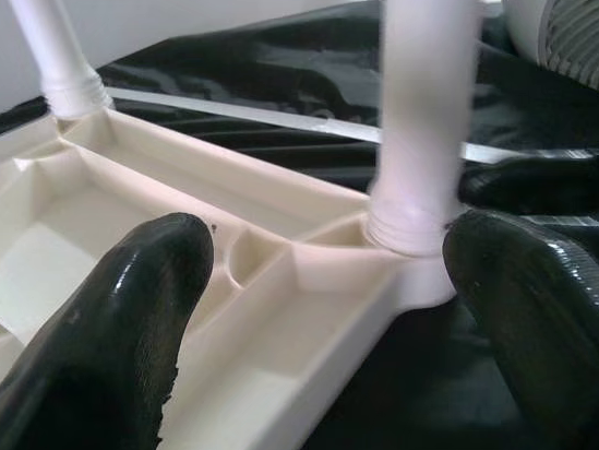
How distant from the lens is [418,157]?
183 mm

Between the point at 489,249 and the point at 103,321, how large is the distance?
0.069 meters

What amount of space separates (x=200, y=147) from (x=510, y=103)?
11.15 inches

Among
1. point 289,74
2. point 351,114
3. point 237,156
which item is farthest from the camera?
point 289,74

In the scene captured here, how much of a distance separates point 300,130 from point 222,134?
0.067 m

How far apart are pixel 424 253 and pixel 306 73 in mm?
327

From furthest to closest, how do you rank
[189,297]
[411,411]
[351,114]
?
[351,114]
[411,411]
[189,297]

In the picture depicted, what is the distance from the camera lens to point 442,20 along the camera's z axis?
0.156 m

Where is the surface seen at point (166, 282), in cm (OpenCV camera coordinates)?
(-2.3, 1.0, 7.7)

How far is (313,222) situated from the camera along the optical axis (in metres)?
0.272

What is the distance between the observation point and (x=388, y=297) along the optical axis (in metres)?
0.208

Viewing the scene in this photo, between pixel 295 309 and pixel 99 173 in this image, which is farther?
pixel 99 173

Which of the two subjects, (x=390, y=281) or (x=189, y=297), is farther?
(x=390, y=281)

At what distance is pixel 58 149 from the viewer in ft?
1.076

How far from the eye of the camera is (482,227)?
0.292 ft

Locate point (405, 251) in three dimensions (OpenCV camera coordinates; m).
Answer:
(0.048, 0.012, 0.203)

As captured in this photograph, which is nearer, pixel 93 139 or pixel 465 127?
pixel 465 127

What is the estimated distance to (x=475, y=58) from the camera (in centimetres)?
16.6

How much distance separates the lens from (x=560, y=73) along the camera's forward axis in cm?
42.0

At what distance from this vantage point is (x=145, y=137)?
1.115 feet

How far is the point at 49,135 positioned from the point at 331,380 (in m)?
0.300

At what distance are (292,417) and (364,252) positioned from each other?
81 mm

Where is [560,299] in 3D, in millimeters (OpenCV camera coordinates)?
(39, 11, 66)
